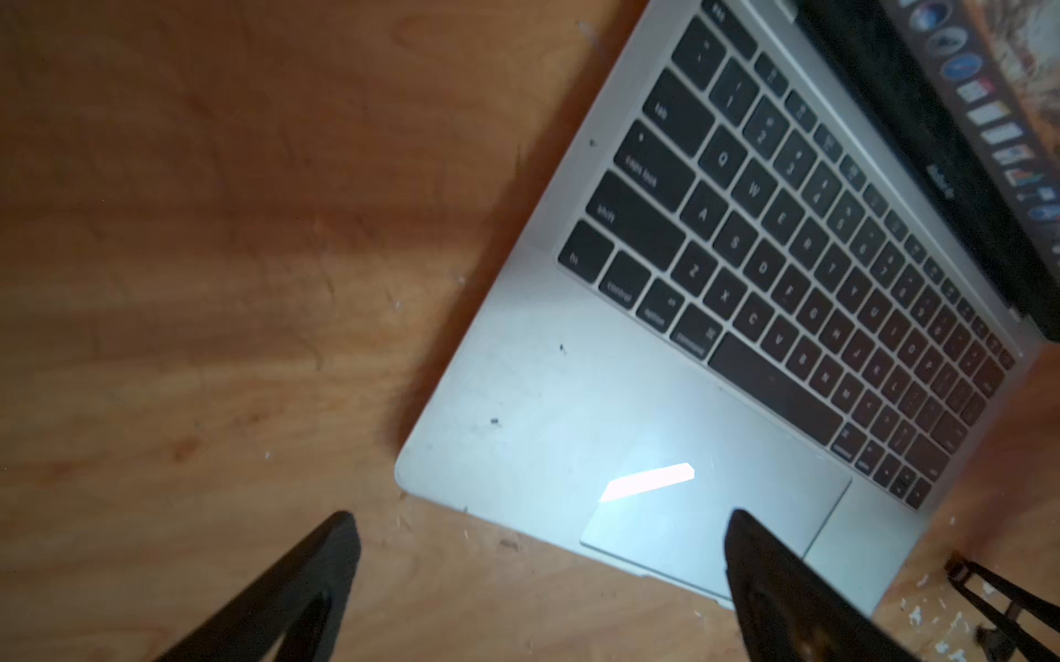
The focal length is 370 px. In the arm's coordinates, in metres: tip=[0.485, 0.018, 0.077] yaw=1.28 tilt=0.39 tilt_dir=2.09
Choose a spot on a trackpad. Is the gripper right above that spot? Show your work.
Trackpad: at (712, 460)
Where the gripper would land: (502, 438)
Gap right in the picture ≈ 0.099 m
Gap up in the picture ≈ -0.026 m
Picture right, in the arm's axes = (cos(yaw), sin(yaw)) = (cos(1.28), sin(1.28)) = (0.287, 0.958)
Picture up, in the arm's axes = (-sin(yaw), cos(yaw)) = (-0.958, 0.287)
Move = gap right * picture right + gap up * picture up = 0.099 * (0.287, 0.958) + (-0.026) * (-0.958, 0.287) = (0.053, 0.087) m
New position = tip + move = (0.485, 0.018) + (0.053, 0.087) = (0.538, 0.105) m
Length of the move = sqrt(0.053^2 + 0.087^2) = 0.102 m
Lined up (within 0.02 m)? 0.102 >= 0.02, so no
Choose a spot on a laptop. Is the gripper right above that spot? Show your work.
Laptop: at (767, 320)
Where the gripper would land: (502, 438)
Gap right in the picture ≈ 0.119 m
Gap up in the picture ≈ 0.036 m
Picture right, in the arm's axes = (cos(yaw), sin(yaw)) = (cos(1.28), sin(1.28)) = (0.287, 0.958)
Picture up, in the arm's axes = (-sin(yaw), cos(yaw)) = (-0.958, 0.287)
Move = gap right * picture right + gap up * picture up = 0.119 * (0.287, 0.958) + 0.036 * (-0.958, 0.287) = (0.000, 0.124) m
New position = tip + move = (0.485, 0.018) + (0.000, 0.124) = (0.485, 0.142) m
Length of the move = sqrt(0.000^2 + 0.124^2) = 0.124 m
Lined up (within 0.02 m)? 0.124 >= 0.02, so no
